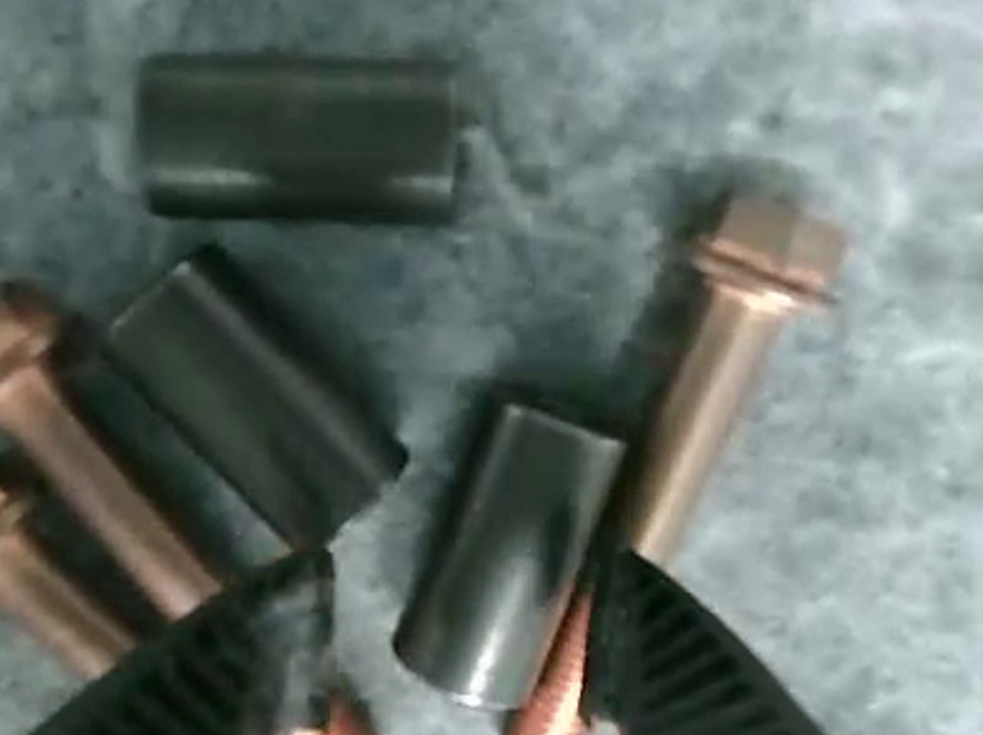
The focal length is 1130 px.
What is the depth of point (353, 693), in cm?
14.2
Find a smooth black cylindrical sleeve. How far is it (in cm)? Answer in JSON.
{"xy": [243, 136], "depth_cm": 11.8}
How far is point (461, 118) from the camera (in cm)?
13.0
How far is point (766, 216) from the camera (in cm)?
12.4
